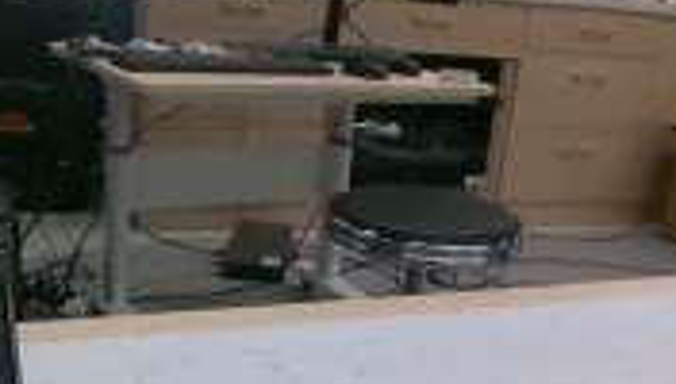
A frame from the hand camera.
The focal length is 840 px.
1. Work out how far the surface at x=163, y=266 is from the camera's viewpoint. Use metres.
2.46m
2. Work out how far the surface at x=217, y=174 is from the camera's viewpoint. Use metres.
2.03m
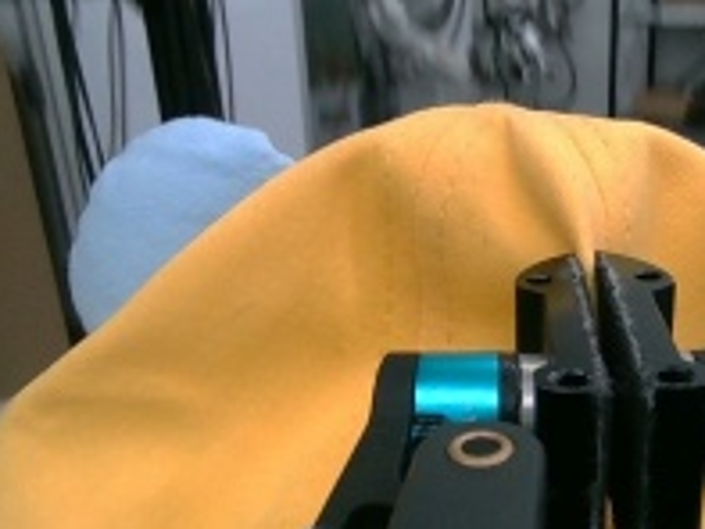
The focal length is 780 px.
3. Work out how far the surface at x=130, y=495 is from the camera's viewpoint. Use metres.
0.14m
4. Work out how far the surface at x=581, y=5 is from the camera's viewpoint. Use metres.
3.18m
